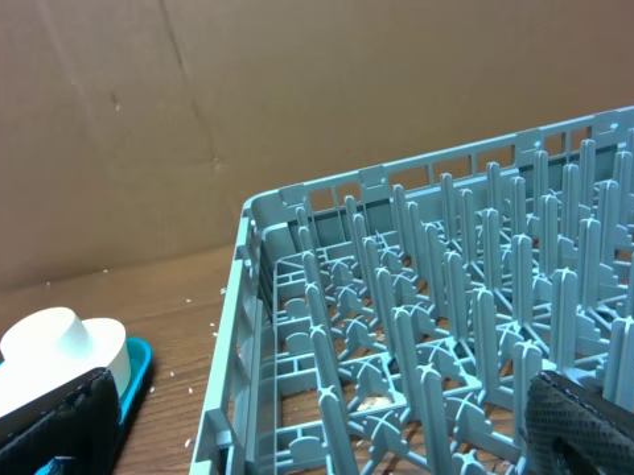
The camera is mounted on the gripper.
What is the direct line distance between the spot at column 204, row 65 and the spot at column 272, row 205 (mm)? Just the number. 207
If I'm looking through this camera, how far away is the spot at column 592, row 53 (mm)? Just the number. 538
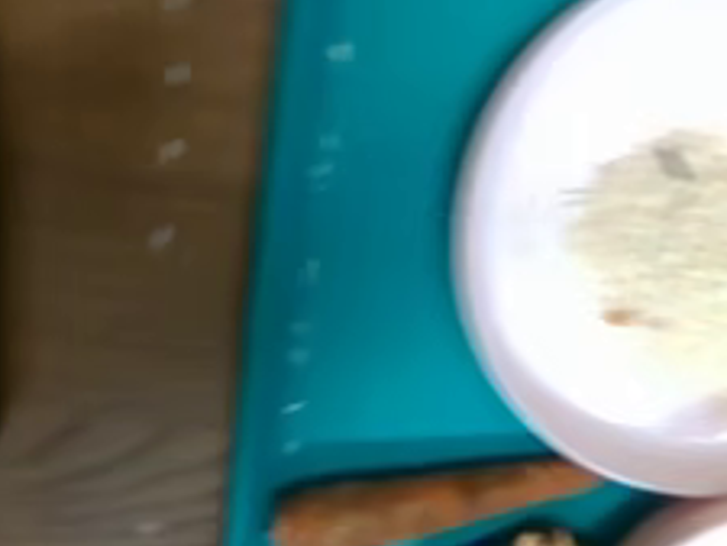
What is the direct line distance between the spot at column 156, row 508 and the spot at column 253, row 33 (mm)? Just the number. 173
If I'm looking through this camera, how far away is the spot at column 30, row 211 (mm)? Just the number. 360
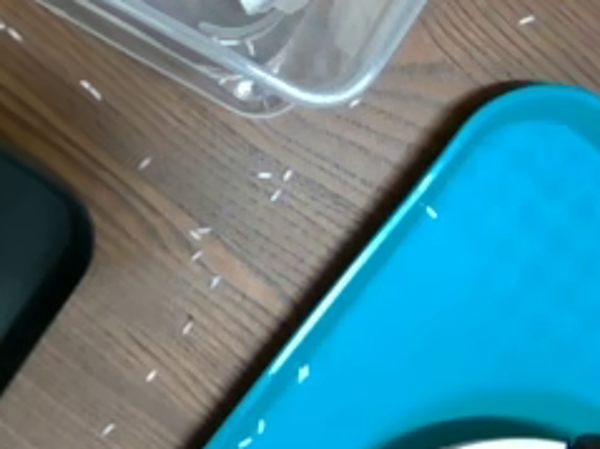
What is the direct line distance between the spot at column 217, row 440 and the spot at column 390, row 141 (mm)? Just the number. 147
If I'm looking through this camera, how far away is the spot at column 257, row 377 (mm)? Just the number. 361
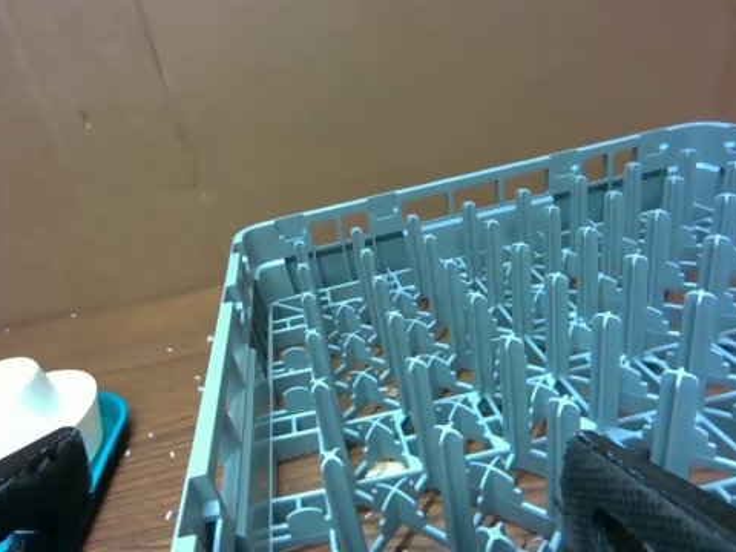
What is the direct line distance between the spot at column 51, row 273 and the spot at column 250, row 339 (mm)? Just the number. 398
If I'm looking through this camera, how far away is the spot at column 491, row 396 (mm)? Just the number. 341
